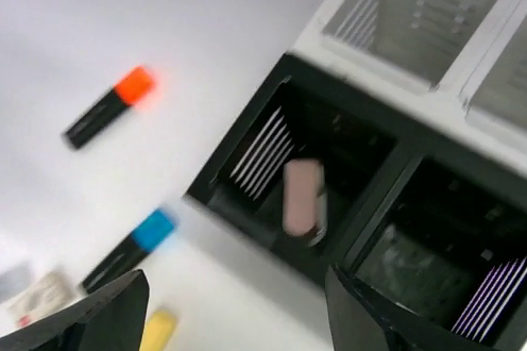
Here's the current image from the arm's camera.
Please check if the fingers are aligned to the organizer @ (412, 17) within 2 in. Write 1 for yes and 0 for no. 0
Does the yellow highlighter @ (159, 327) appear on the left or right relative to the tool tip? Left.
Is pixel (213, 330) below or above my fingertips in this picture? Below.
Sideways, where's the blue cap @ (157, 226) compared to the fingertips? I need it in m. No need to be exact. Left: 0.08 m.
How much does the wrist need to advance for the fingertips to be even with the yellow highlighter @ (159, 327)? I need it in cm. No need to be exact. 8 cm.
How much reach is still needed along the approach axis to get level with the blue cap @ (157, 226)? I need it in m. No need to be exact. 0.15 m.
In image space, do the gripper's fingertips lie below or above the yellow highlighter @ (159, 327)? Above.
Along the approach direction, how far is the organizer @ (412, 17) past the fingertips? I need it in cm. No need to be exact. 22 cm.
